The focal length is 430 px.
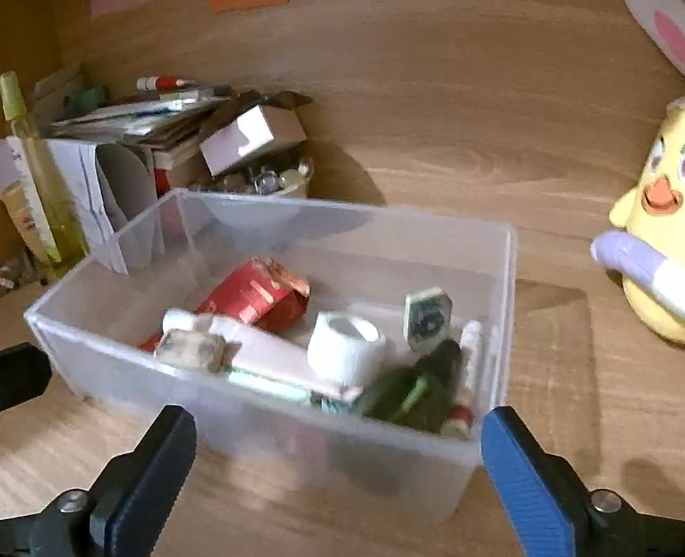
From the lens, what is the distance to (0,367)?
0.336ft

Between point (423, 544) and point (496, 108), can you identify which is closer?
point (423, 544)

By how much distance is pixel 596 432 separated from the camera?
0.677 feet

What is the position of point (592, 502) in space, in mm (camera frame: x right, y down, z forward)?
(50, 44, 67)

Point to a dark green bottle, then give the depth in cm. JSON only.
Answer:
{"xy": [414, 391], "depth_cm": 21.5}

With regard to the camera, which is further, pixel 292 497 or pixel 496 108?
pixel 496 108

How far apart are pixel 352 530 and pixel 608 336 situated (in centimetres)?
22.0

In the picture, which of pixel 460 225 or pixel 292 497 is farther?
pixel 460 225

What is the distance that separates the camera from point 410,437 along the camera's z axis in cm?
14.1

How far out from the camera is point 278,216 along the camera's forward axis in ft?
0.990

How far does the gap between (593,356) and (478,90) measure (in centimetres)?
23.2

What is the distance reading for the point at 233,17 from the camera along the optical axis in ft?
1.177

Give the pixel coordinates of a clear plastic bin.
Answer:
(505,286)

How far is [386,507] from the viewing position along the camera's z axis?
0.188 metres

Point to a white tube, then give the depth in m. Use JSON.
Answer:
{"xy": [267, 352], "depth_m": 0.243}

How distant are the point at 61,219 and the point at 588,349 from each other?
1.538 feet

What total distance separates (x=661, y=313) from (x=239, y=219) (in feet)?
1.002

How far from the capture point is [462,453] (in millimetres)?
133

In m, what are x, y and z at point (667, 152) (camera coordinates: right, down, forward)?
(0.219, -0.088, 0.221)

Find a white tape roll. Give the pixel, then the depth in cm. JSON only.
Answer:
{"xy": [348, 342], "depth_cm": 21.4}

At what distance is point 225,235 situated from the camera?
1.088 ft
